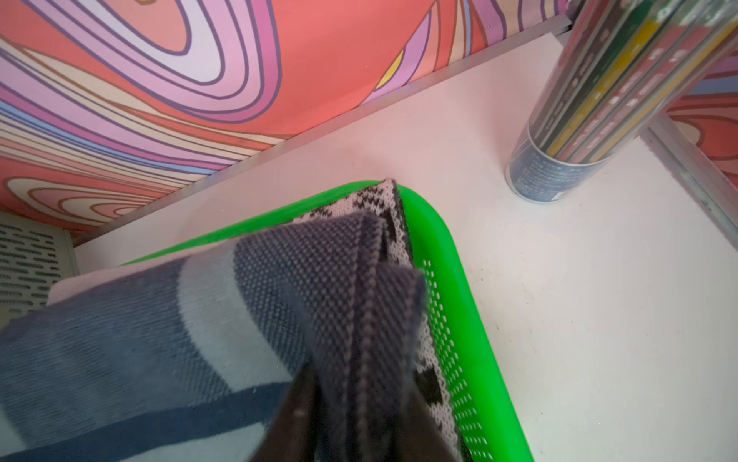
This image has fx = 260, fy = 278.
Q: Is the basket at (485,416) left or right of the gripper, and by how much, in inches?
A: 2.8 in right
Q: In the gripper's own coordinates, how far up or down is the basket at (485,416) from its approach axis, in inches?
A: 2.5 in down
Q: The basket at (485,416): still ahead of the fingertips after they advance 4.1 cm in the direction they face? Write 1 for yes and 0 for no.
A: 0
